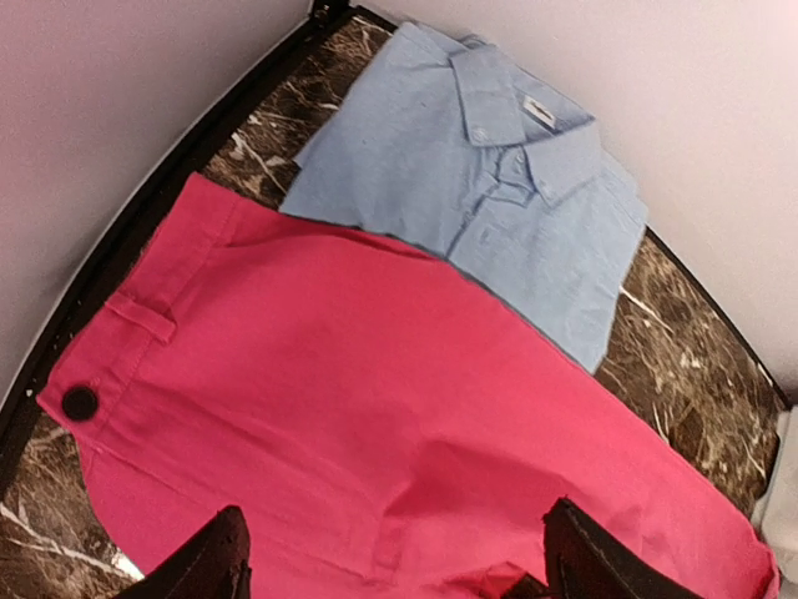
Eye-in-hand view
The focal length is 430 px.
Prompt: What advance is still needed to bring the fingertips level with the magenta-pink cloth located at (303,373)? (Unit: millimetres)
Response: Estimated 142 millimetres.

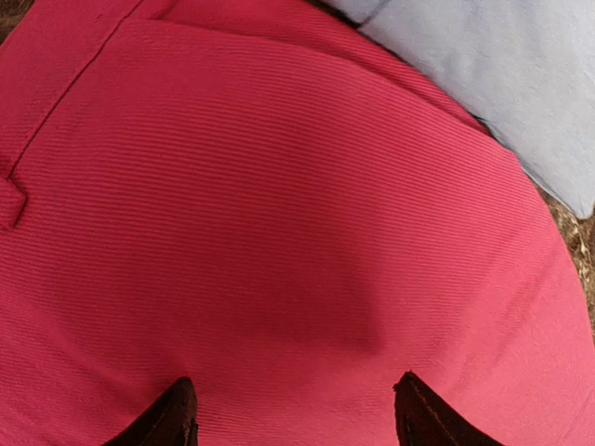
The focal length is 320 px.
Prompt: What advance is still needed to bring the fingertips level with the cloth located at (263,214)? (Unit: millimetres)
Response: Estimated 27 millimetres.

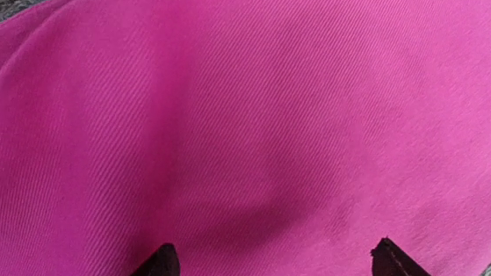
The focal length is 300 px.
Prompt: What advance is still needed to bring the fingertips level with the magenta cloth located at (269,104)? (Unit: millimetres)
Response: Estimated 45 millimetres.

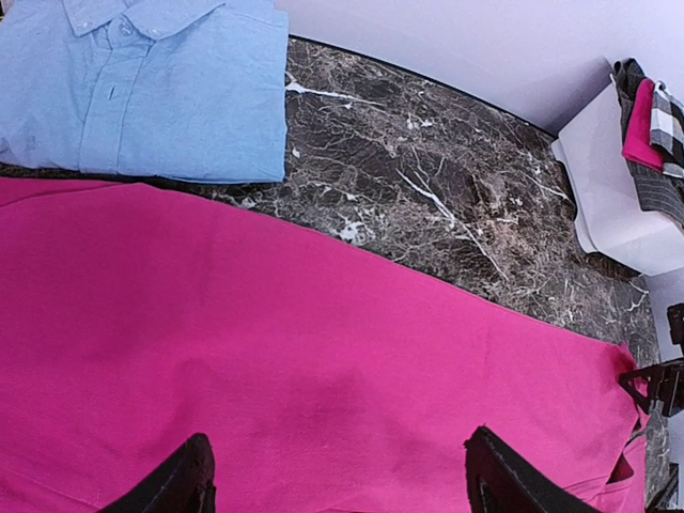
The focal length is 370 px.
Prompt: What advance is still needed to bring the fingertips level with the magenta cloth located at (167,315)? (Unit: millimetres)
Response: Estimated 115 millimetres.

